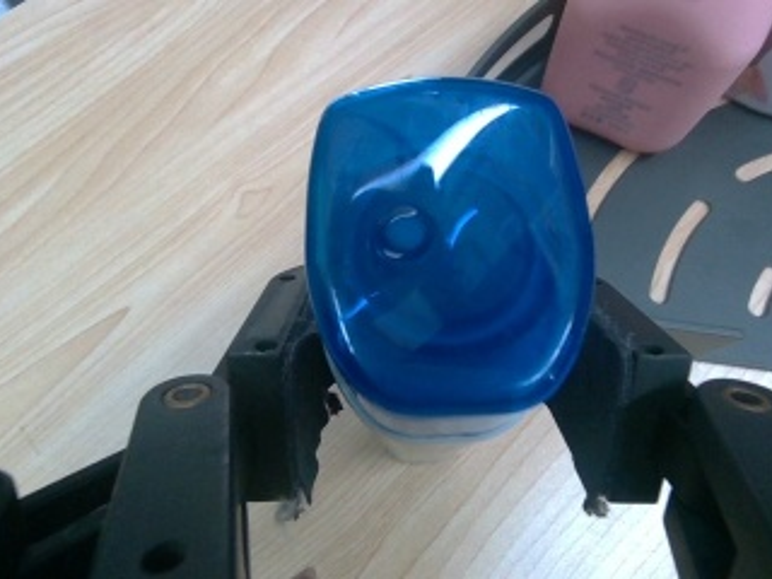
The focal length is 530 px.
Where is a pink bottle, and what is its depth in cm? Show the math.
Pixel: (650, 56)
Endpoints: (546, 75), (737, 75)
Size in the image = 737 - 546 = 191 px
Physical size ~ 7.1 cm
Depth = focal length * physical size / size in the image = 530 * 7.1 / 191 = 19.7 cm
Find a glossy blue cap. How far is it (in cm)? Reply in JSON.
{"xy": [483, 273], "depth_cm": 7.5}
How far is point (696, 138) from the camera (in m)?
0.25
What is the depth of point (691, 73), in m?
0.19
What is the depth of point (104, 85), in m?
0.27
